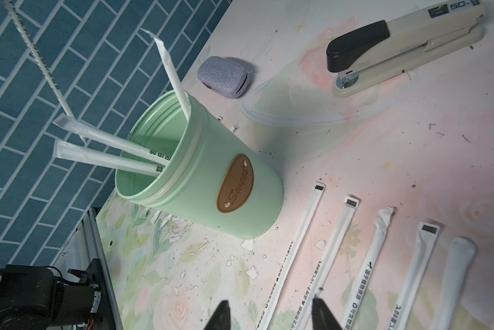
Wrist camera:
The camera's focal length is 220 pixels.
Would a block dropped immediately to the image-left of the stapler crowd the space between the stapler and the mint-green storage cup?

Yes

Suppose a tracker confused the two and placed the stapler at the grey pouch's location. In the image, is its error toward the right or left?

Left

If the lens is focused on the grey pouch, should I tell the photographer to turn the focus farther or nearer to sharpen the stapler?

Nearer

